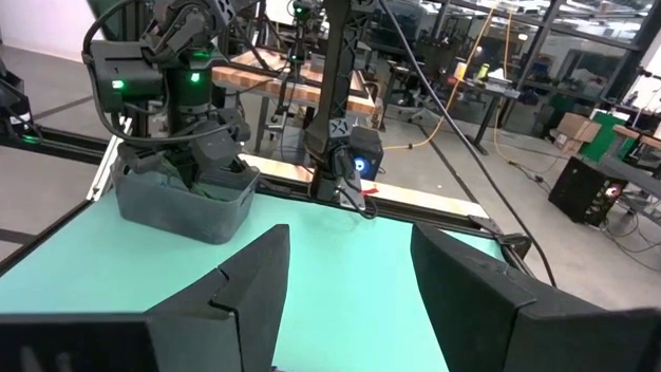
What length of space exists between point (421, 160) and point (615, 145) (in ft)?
5.34

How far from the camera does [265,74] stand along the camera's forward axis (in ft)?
5.04

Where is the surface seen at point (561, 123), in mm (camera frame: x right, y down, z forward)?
(3030, -826, 4488)

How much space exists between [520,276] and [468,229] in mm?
639

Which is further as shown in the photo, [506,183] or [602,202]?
[506,183]

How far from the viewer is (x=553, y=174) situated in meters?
3.64

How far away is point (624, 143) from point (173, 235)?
3.68 meters

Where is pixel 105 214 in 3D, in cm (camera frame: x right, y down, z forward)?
(-32.6, 4.0, 48.8)

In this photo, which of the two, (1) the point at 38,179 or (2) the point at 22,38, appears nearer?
(1) the point at 38,179

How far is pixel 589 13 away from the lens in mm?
3788

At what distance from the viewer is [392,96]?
415.3 centimetres

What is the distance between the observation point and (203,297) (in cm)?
6.1

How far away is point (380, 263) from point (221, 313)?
488mm

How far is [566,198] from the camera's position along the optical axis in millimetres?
2910

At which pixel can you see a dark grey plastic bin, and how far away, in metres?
(186, 202), 0.461 metres

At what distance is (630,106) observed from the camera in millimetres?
3124

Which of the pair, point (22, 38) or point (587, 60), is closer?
point (22, 38)

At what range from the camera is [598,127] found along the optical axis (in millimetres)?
4062
